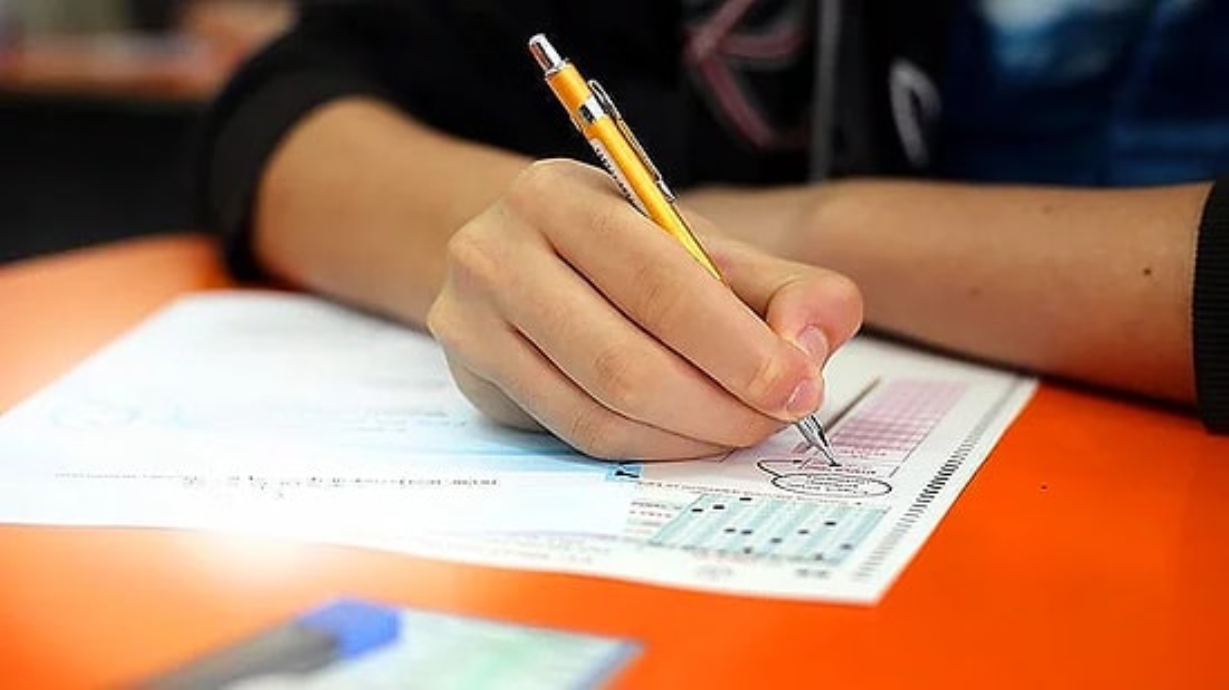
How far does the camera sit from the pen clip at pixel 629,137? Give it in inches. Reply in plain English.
From the viewpoint of this photo, the pen clip at pixel 629,137 is 27.1 in away.
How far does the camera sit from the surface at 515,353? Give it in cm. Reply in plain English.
In this image, the depth of the surface at 515,353 is roughly 69.4 cm.
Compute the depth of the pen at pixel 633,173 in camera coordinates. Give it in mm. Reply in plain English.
The range from the camera to the pen at pixel 633,173 is 685 mm.
